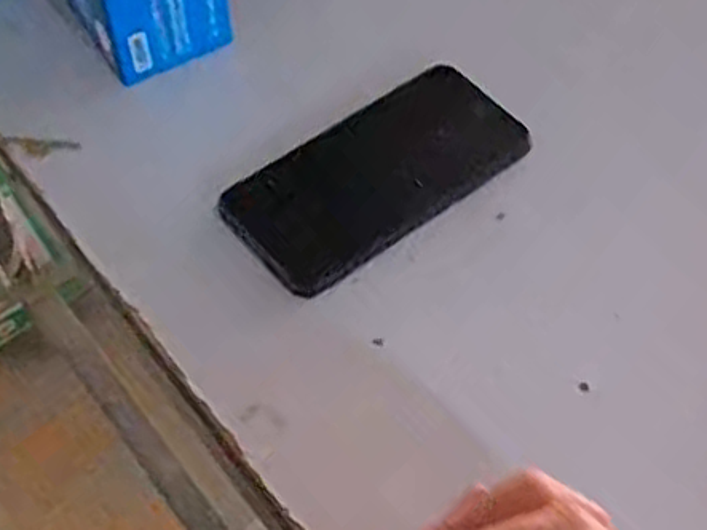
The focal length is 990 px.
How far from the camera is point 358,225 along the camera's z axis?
503 millimetres

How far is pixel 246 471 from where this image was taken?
44.1cm

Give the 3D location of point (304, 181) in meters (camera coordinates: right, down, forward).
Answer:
(-0.026, -0.044, 0.518)

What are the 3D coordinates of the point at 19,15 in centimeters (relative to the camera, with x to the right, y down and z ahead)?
(-20.5, -15.4, 61.9)

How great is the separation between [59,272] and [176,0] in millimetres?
738

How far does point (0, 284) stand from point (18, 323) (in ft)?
0.341

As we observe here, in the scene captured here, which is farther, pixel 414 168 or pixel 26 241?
pixel 26 241

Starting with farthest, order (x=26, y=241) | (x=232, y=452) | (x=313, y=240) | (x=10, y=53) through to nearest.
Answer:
(x=26, y=241) > (x=10, y=53) > (x=313, y=240) > (x=232, y=452)

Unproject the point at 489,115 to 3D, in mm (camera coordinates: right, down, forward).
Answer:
(74, -81, 537)

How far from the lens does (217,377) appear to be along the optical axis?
18.25 inches

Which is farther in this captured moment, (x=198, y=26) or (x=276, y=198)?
(x=198, y=26)

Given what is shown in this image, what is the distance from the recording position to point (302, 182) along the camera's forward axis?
518 millimetres

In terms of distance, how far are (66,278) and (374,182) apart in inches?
31.53

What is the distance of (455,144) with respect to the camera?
0.527 m

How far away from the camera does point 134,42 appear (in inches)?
21.83

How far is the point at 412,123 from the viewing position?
535 millimetres

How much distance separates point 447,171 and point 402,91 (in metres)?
0.066

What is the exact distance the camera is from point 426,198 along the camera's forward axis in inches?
20.16

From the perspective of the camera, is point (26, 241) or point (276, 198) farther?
point (26, 241)

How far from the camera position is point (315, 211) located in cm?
50.9

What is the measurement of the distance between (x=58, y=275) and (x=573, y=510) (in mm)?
983

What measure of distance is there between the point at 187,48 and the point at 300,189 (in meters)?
0.124

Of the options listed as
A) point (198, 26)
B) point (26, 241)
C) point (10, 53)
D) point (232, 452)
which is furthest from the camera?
point (26, 241)
